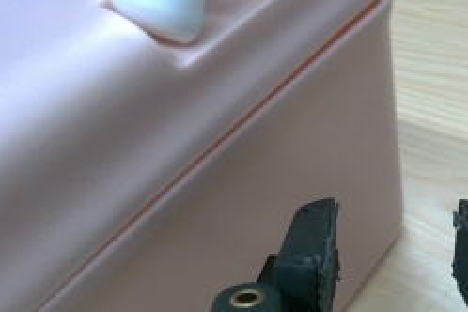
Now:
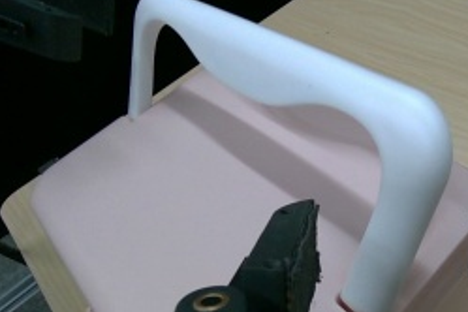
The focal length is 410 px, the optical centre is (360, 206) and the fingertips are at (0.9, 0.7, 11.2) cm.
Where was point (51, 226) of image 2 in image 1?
out of view
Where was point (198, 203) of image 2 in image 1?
out of view
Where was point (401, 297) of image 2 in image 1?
[225, 14]
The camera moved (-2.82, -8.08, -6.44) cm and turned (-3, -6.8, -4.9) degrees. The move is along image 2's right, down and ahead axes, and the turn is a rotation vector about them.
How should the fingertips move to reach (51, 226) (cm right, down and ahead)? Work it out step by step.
Same point in image 1: out of view, so can't triangulate
Depth by eye ≈ 19.7 cm
Right of the camera ≈ -15.0 cm
Down from the camera ≈ 1.0 cm
Offset = (right, down, depth) − fingertips = (-15.0, 1.0, 19.7) − (0.9, 0.7, 11.2) = (-15.9, 0.3, 8.5) cm
Would the fingertips close on that exact spot? no
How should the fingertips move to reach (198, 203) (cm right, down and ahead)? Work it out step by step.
Same point in image 1: out of view, so can't triangulate
Depth by eye ≈ 18.8 cm
Right of the camera = (x − centre x) × depth / focal length = (198 − 360) × 18.8 / 410 = -7.4 cm
Down from the camera = (y − centre y) × depth / focal length = (203 − 206) × 18.8 / 410 = -0.1 cm
Offset = (right, down, depth) − fingertips = (-7.4, -0.1, 18.8) − (0.9, 0.7, 11.2) = (-8.3, -0.8, 7.6) cm
Would the fingertips close on that exact spot? no
